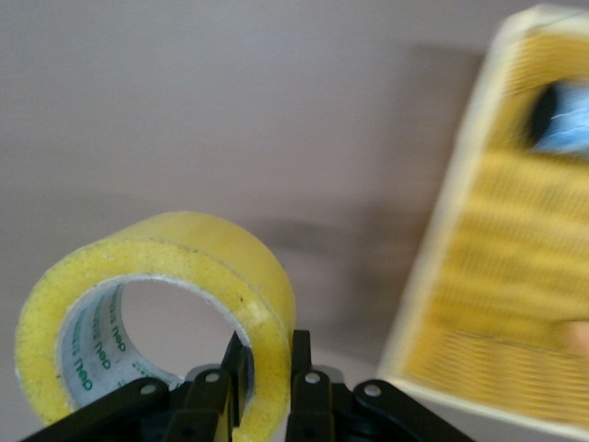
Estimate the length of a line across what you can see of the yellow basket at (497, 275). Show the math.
Physical size ≈ 27.5 cm
Edge pixels: (483, 65), (483, 412)
Apparent size = 412 - 65 = 347 px
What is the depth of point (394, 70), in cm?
27.9
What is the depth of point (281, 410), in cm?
13.7
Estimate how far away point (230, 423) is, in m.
0.119
